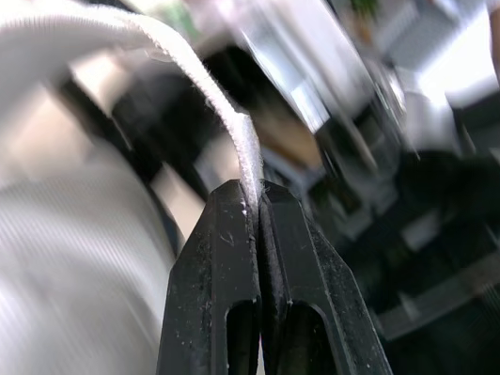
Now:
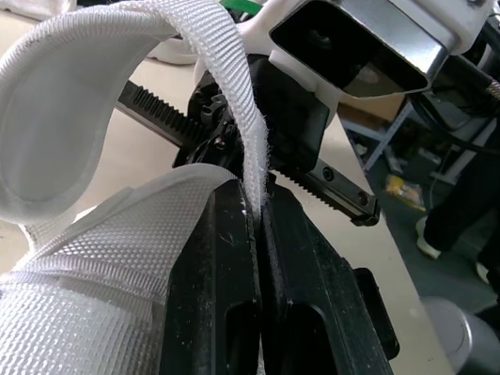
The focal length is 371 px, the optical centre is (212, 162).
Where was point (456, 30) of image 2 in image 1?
[328, 76]
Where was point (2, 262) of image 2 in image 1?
out of view
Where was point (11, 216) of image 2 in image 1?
out of view
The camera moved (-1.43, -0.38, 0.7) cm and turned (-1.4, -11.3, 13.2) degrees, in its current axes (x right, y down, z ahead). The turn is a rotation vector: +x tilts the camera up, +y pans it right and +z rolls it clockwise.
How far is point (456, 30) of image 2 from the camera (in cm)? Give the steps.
Match in image 1: (328, 76)
Lens distortion: small
With the camera's turn undone = (328, 76) rotated by (1.4, 11.3, -13.2) degrees = (388, 24)
Parallax in x = 388 − 456 = -68 px
Pixels from centre = 388 − 212 = 176 px
Depth = (focal length × move right − pixels from centre × move ahead) ÷ parallax = (371 × (-1.43) − 176 × 0.7) ÷ (-68) = (-530.53 − 123.2) ÷ (-68) = -653.73 ÷ (-68) = 9.6 cm
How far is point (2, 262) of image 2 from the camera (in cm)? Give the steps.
Match in image 1: out of view, so can't triangulate
Depth by eye ≈ 14.5 cm
